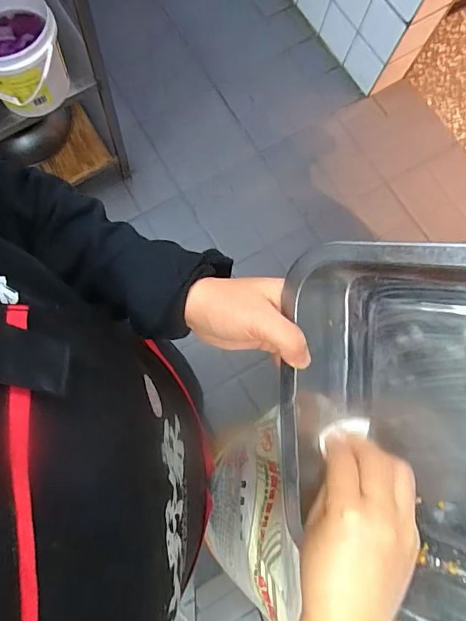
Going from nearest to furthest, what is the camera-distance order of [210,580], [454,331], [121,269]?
1. [454,331]
2. [121,269]
3. [210,580]

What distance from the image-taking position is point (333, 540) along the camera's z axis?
282 mm

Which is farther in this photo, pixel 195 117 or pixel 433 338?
pixel 195 117

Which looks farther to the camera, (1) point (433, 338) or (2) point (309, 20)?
(2) point (309, 20)

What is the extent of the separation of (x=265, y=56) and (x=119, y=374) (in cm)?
152.9

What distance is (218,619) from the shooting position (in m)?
0.986

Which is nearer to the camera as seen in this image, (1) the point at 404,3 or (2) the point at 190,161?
(1) the point at 404,3

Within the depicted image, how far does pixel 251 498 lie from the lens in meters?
0.695

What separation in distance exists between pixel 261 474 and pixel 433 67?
1711 millimetres

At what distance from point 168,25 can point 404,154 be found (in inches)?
37.64

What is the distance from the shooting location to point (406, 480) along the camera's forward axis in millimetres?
301

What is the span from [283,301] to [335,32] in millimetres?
1511

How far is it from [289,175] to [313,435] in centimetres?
119.6

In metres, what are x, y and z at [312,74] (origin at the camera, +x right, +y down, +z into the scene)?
(0.257, -0.790, 1.514)

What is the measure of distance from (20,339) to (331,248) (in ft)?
0.614

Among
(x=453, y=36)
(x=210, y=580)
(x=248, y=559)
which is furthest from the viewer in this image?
(x=453, y=36)

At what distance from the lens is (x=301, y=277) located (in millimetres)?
300

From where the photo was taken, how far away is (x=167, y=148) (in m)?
1.563

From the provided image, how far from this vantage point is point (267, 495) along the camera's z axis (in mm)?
667

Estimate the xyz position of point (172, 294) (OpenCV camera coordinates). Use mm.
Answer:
(-46, -12, 321)

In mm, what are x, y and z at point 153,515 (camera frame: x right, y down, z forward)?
(-52, 130, 283)

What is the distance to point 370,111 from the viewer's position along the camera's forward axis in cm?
149.7

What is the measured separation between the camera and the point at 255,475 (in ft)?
2.294
